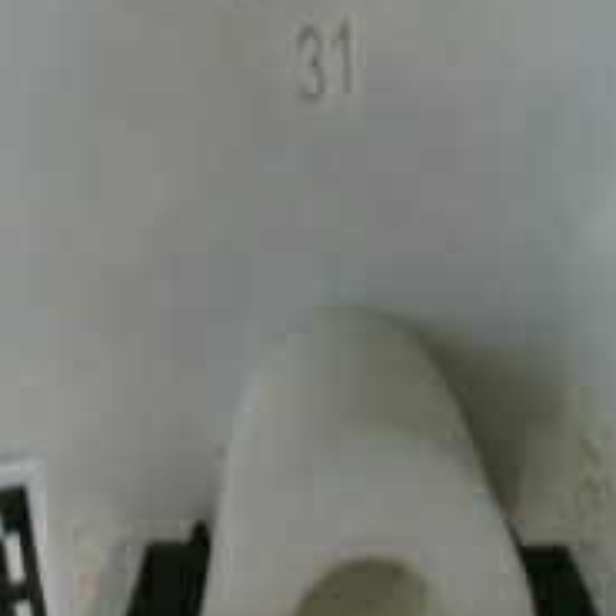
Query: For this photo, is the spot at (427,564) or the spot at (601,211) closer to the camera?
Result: Checking the spot at (427,564) against the spot at (601,211), the one with less depth is the spot at (427,564).
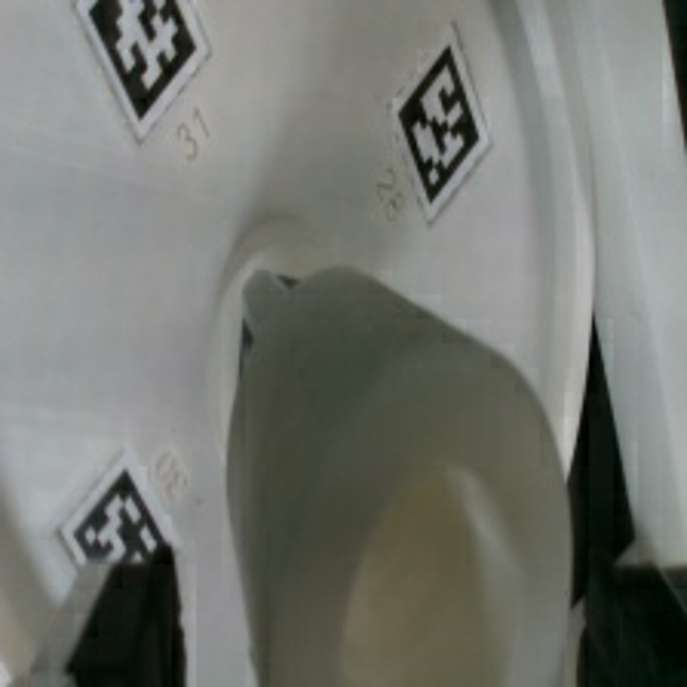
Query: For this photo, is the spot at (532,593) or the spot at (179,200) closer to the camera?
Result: Checking the spot at (532,593) against the spot at (179,200), the one with less depth is the spot at (532,593).
